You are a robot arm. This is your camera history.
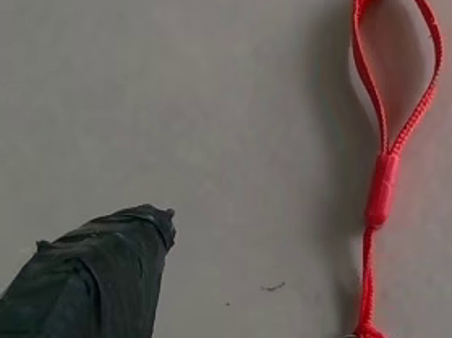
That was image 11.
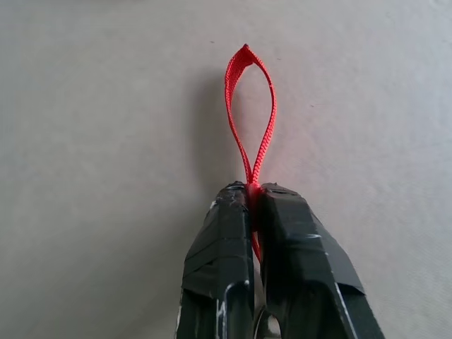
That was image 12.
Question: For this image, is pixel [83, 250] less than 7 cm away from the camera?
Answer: no

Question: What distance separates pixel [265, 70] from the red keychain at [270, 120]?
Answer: ~2.3 cm

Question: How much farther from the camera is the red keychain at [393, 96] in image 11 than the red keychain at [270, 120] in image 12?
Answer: 5.3 cm

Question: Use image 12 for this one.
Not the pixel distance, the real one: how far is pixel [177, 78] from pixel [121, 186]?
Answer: ~5.4 cm

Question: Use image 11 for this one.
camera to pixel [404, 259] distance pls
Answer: ~15.2 cm

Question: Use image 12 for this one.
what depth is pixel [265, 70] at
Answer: ~11.7 cm

